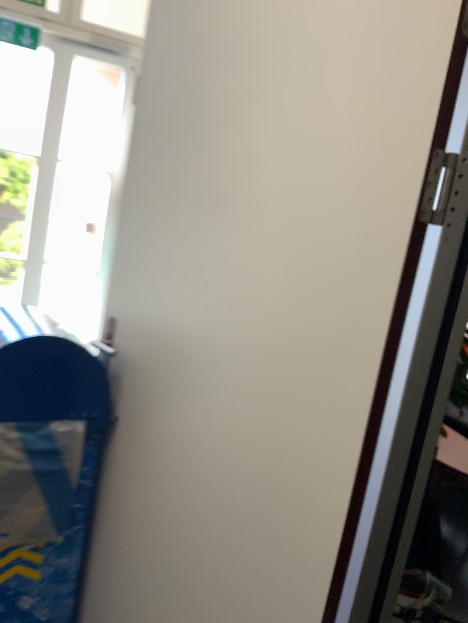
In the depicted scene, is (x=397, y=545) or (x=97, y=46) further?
(x=97, y=46)

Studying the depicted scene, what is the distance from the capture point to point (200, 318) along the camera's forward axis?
1.23 m

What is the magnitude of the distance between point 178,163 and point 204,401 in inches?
23.4

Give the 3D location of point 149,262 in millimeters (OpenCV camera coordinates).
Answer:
(-229, -124, 1398)

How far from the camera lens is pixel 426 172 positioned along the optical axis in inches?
34.0

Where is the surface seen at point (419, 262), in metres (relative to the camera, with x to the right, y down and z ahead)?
(0.32, -0.08, 0.91)

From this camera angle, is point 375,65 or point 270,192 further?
point 270,192

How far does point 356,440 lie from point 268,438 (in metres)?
0.21

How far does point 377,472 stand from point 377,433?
0.24 feet

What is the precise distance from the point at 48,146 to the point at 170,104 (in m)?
2.94

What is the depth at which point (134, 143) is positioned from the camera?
1481mm

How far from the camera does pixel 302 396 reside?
3.30ft

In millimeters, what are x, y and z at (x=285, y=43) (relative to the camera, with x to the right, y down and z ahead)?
(102, -543, 1076)

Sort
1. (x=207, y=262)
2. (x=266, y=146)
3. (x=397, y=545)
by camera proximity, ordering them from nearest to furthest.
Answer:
(x=397, y=545)
(x=266, y=146)
(x=207, y=262)

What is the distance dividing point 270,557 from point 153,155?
1012mm

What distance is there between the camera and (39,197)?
3.96 m

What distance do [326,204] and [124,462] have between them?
0.91 meters

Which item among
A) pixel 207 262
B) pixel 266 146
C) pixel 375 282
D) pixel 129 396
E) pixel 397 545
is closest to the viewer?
pixel 375 282

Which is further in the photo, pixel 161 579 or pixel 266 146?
pixel 161 579

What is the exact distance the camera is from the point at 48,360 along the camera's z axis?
135 centimetres

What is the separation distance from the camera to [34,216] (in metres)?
3.97

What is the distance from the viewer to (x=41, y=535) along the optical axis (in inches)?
56.9

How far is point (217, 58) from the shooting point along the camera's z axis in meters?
1.23
